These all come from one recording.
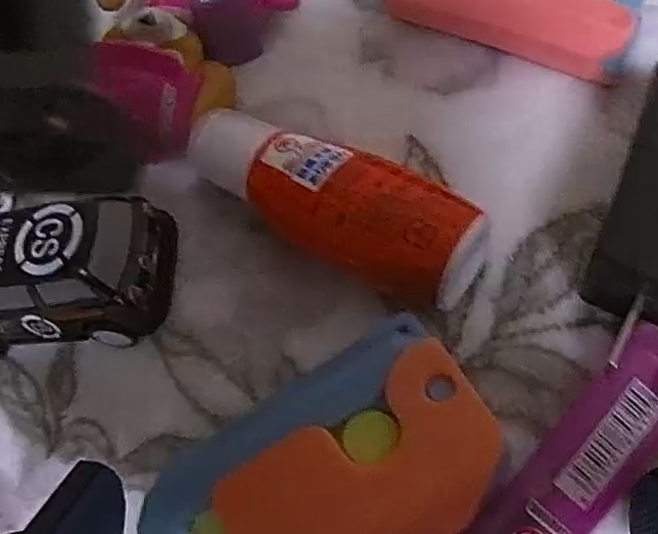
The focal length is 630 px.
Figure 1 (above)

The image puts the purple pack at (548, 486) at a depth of 11 cm.
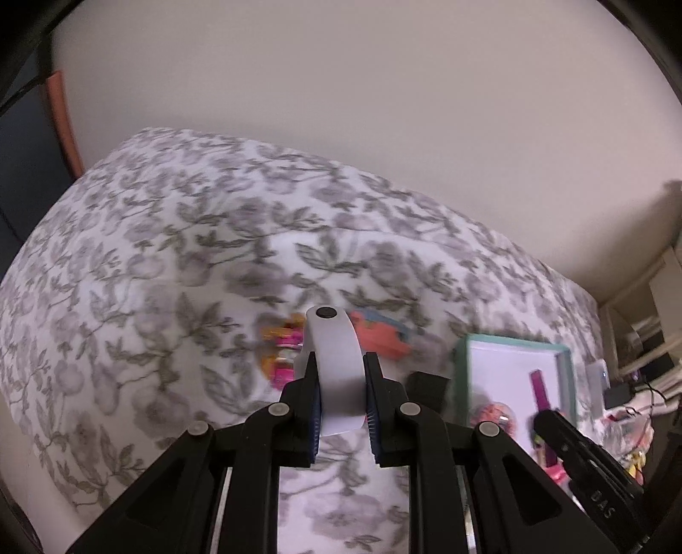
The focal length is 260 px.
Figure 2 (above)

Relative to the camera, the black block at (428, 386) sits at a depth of 24 cm.
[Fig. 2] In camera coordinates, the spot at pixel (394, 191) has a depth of 43 cm.
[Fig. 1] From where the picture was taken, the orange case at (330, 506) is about 10 cm away.
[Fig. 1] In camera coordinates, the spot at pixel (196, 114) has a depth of 15 cm.
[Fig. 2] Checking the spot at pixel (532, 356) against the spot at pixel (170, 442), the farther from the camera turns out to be the spot at pixel (532, 356).
